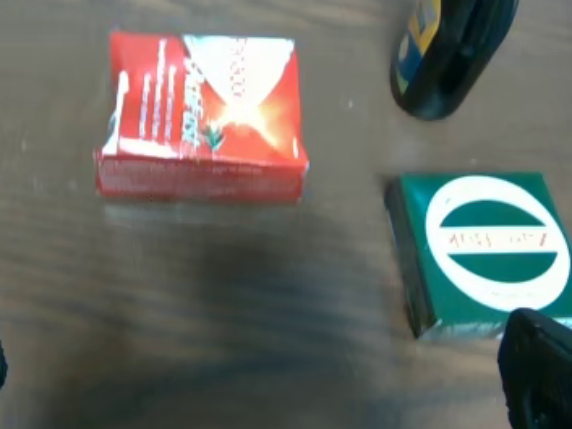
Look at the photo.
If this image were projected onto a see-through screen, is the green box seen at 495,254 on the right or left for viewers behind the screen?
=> left
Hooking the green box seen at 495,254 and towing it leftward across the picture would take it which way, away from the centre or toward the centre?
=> toward the centre
